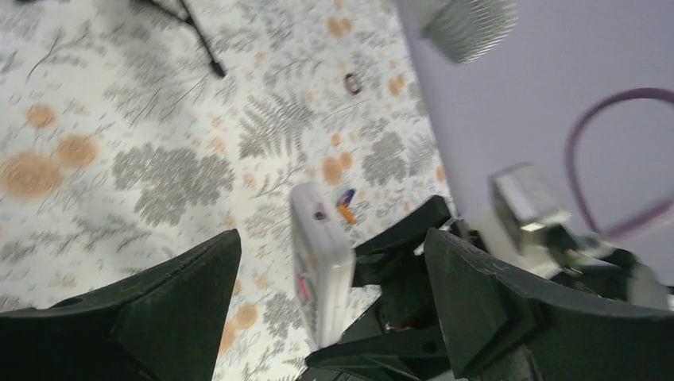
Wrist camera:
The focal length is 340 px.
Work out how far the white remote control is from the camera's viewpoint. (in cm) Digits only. 14.9
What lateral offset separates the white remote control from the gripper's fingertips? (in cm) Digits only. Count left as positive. +0.4
